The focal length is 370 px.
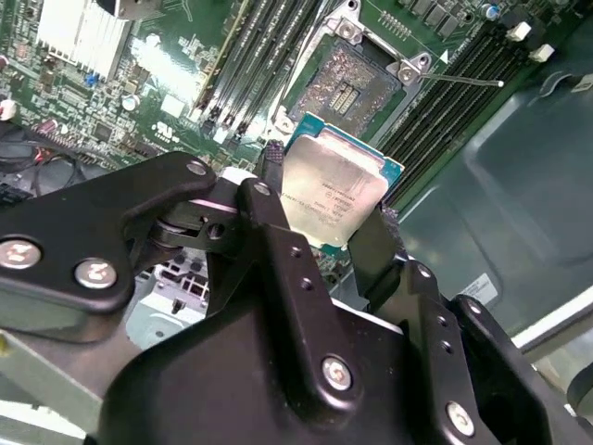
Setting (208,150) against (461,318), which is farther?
(208,150)

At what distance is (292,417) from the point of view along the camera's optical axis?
0.058 meters

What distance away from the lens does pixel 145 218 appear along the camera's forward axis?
85mm

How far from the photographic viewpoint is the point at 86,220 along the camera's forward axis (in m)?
0.070

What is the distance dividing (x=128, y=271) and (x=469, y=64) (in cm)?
23.9

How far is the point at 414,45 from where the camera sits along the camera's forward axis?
0.224 metres

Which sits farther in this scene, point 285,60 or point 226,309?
point 285,60

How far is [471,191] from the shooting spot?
0.234 metres

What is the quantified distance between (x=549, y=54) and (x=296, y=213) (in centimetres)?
18.0

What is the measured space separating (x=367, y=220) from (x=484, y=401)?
7.8cm

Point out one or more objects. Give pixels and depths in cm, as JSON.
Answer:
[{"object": "open socket", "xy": [351, 82], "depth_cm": 23.4}, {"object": "cpu", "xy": [335, 185], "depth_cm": 14.6}]

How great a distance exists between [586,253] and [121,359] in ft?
0.576

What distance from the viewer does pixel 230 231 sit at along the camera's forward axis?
107 mm

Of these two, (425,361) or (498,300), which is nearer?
(425,361)

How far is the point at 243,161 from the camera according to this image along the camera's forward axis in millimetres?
273

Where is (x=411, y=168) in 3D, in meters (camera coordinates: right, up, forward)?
(0.085, 0.038, 0.268)

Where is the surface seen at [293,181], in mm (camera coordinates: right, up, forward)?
(-1, 15, 145)

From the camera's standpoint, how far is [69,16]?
21.4cm
